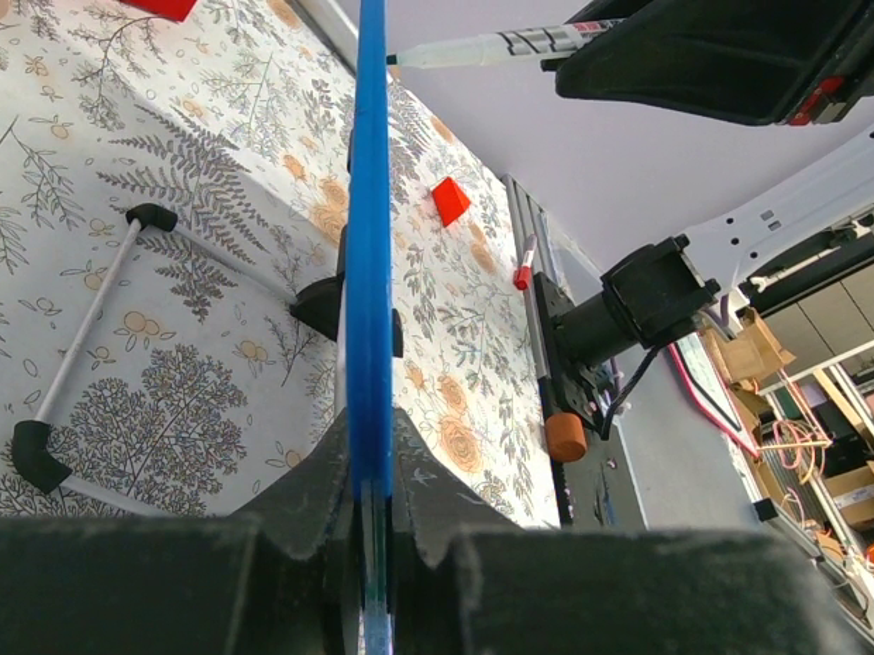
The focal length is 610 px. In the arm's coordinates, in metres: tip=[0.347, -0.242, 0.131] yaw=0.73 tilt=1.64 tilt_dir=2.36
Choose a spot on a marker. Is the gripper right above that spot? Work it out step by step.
Marker: at (534, 42)
Going straight down, the gripper lands at: (148, 578)
Gap right in the image: about 0.010 m
Gap up in the image: about 0.125 m
Image right, in the arm's axes = (cos(yaw), sin(yaw)) = (cos(0.73), sin(0.73)) = (0.745, 0.667)
Image up, in the arm's axes = (-sin(yaw), cos(yaw)) = (-0.667, 0.745)
Move = gap right * image right + gap up * image up = 0.010 * (0.745, 0.667) + 0.125 * (-0.667, 0.745) = (-0.076, 0.100) m
New position = tip + move = (0.347, -0.242) + (-0.076, 0.100) = (0.271, -0.142) m
Distance to move = sqrt((-0.076)^2 + 0.100^2) = 0.126 m
Lined up (within 0.02 m)? 0.126 >= 0.02, so no
